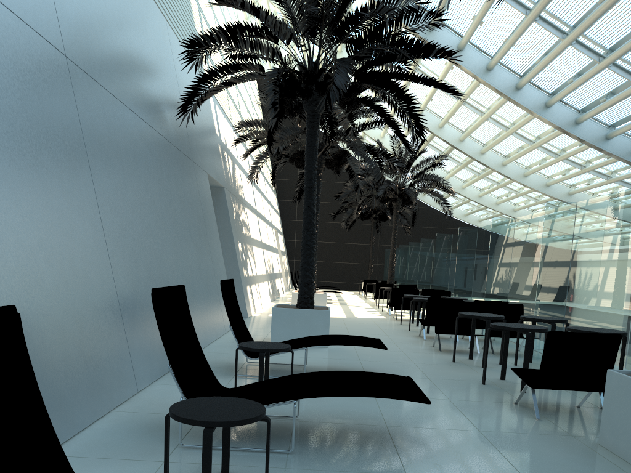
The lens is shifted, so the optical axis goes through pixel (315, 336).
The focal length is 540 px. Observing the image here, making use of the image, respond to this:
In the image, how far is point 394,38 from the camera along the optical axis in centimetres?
779

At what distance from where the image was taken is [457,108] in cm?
1819

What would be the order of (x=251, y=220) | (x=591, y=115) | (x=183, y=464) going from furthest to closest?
1. (x=251, y=220)
2. (x=591, y=115)
3. (x=183, y=464)

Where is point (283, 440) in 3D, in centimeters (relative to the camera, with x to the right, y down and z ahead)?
(-25, 82, 421)

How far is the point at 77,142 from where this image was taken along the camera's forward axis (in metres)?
5.00

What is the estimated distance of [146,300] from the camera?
20.3ft

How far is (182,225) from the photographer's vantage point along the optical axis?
845 cm

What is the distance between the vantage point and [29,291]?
3764 millimetres

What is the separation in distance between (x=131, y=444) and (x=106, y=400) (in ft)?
3.01

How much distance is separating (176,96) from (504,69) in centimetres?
971

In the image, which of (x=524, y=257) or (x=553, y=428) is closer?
(x=553, y=428)

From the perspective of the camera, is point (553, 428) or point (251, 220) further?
point (251, 220)

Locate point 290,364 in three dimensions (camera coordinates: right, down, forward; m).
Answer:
(-0.34, 0.38, 7.38)

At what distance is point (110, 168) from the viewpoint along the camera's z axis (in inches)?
226

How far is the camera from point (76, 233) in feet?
15.3

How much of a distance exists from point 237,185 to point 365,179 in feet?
28.4

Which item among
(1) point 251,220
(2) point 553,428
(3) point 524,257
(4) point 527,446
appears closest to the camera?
(4) point 527,446

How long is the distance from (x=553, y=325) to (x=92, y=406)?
21.2 ft

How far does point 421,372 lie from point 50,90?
5361 millimetres

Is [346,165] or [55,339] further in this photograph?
[346,165]

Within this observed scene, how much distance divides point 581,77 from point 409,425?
11.9m

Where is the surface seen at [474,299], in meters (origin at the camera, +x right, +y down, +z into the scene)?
(4.28, -1.01, 14.48)

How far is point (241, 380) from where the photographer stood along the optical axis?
6279mm
